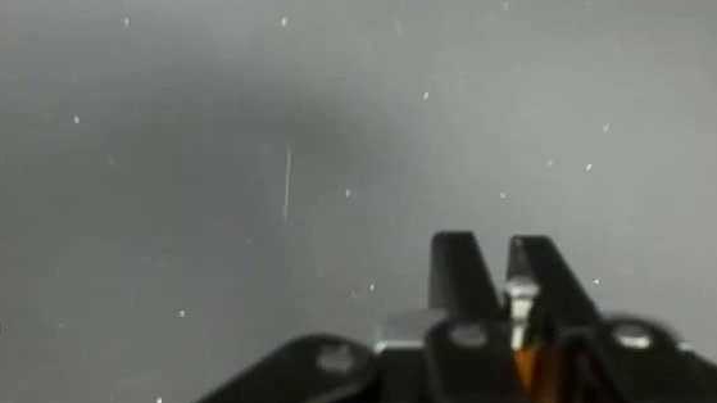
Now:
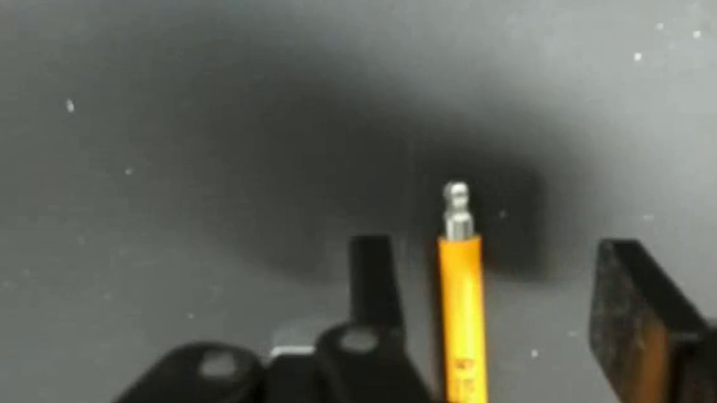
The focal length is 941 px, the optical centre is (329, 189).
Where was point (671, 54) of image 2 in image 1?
[457, 95]
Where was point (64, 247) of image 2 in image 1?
[69, 211]
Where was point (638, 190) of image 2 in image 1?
[441, 182]
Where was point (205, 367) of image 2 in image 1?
on the gripper
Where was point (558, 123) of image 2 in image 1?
[388, 137]
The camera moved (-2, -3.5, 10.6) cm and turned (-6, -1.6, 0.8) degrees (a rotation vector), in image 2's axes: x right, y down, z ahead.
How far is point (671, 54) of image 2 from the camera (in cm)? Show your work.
Same point in image 1: (457, 95)
Lens distortion: small
With the camera's turn undone = (457, 95) rotated by (6, 1.6, -0.8) degrees = (484, -9)
Shift in x = 484 - 671 = -187 px
Pixels from centre = 484 - 329 = 155 px
Depth = (focal length * move right - pixels from centre * move ahead) / shift = (941 * (-2) - 155 * 10.6) / (-187) = (-1882 - 1643) / (-187) = -3525 / (-187) = 18.9 cm
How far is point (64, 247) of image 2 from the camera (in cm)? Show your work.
Same point in image 1: (69, 211)
Lens distortion: small
With the camera's turn undone = (69, 211) rotated by (6, 1.6, -0.8) degrees = (96, 116)
Shift in y = 116 - 247 = -131 px
Pixels from centre = 116 - 189 = -73 px
Depth = (focal length * move down - pixels from centre * move ahead) / shift = (941 * (-3.5) - (-73) * 10.6) / (-131) = (-3293.5 - (-773.8)) / (-131) = -2519.7 / (-131) = 19.2 cm
